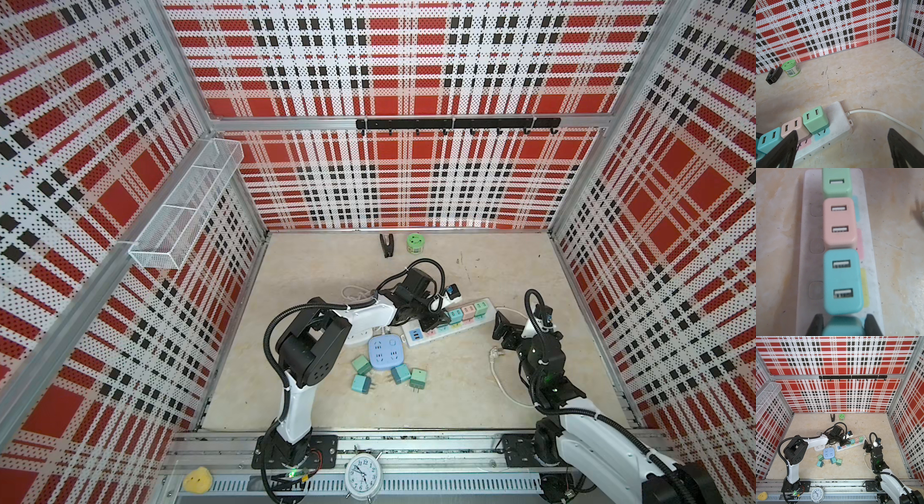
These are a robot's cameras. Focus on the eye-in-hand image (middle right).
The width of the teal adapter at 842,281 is 2.4 cm.
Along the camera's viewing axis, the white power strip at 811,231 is 15.4 cm out.
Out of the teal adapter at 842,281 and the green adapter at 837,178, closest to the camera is the teal adapter.
